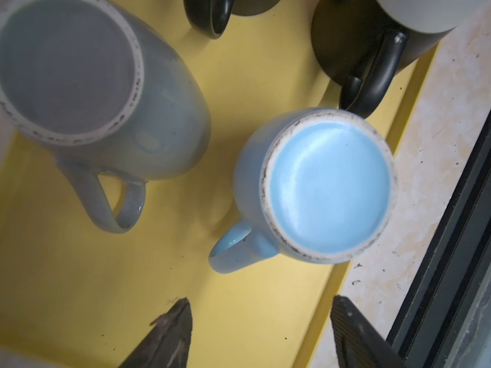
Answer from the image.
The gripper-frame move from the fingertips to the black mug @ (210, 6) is 3 centimeters left, 11 centimeters up and 9 centimeters forward.
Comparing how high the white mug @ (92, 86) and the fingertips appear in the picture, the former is higher.
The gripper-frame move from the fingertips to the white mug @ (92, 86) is 6 centimeters left, 8 centimeters up and 3 centimeters forward.
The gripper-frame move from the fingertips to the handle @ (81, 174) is 8 centimeters left, 5 centimeters up and 3 centimeters forward.
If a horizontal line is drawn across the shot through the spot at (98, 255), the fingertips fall below it.
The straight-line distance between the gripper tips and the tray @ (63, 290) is 18 centimeters.
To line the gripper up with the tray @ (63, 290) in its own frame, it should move 15 centimeters left and 6 centimeters down.
